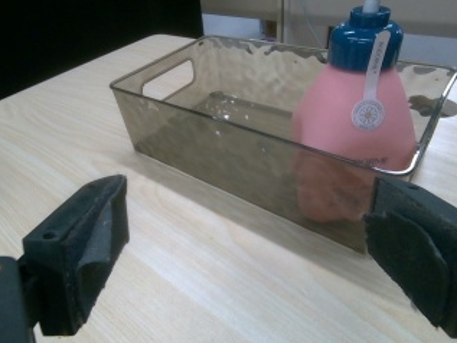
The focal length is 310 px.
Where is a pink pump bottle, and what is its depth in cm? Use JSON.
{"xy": [352, 116], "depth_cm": 17.7}
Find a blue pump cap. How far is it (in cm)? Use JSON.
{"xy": [353, 33], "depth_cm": 16.7}
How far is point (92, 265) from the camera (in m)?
0.074
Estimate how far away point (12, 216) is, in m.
0.285
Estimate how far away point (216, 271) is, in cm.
21.9
